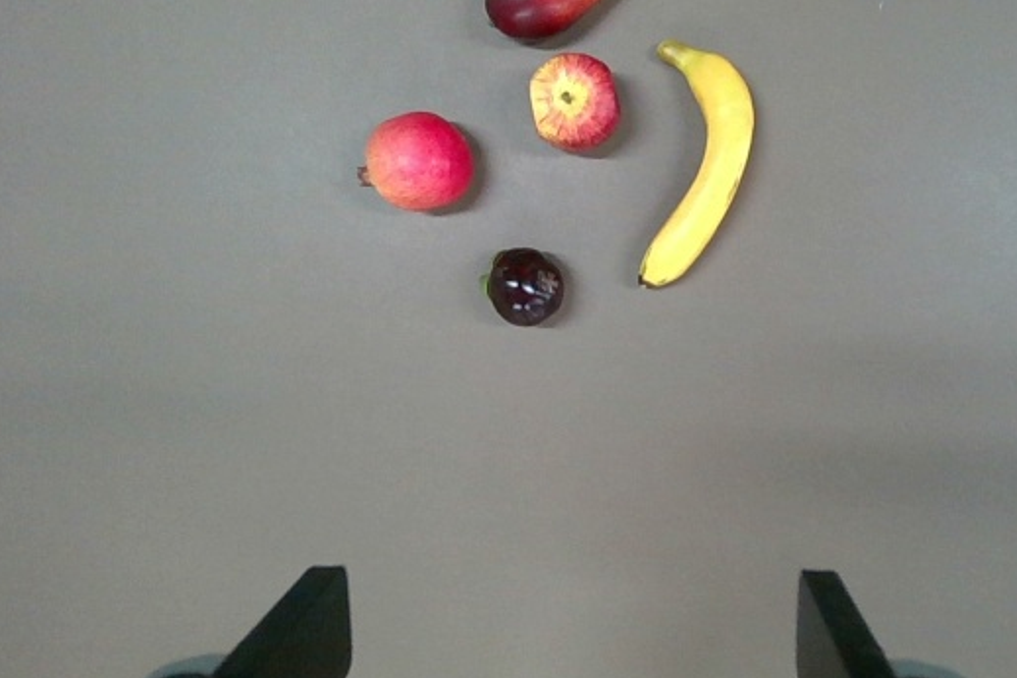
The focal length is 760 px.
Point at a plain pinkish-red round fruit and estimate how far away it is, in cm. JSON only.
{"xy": [421, 164], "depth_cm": 55.9}
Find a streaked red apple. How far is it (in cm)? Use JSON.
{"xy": [572, 85], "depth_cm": 54.9}
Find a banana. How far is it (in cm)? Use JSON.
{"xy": [721, 91], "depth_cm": 57.0}
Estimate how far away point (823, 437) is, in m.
0.625
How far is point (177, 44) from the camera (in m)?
0.630
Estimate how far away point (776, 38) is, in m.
0.596
